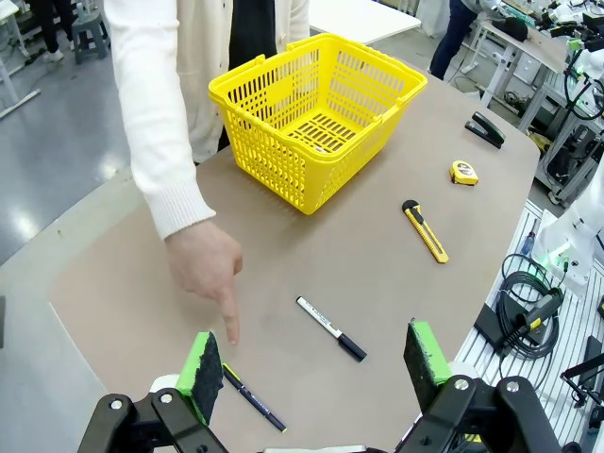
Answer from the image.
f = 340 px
Please determine how far apart pixel [590, 274] and pixel [538, 288] are. Answer in cm.

Approximately 28.5 cm.

Estimate depth: pixel [262, 432]. Answer in cm.

Approximately 41.0 cm.

Do you think pixel [69, 162] or pixel [294, 360] is closer to the camera?

Pixel [294, 360].

How much distance lies between pixel [294, 360] and pixel [69, 162], point to point? Answer in cm.

Approximately 208.4 cm.

Check whether pixel [169, 13] lies at a greater depth than pixel [365, 121]. (yes/no)

No.

37 cm — is pixel [590, 274] closer than that to the camera? (yes/no)

No.

Calculate the distance from pixel [365, 121] to pixel [169, 13]. Answer in cm.

Approximately 47.6 cm.

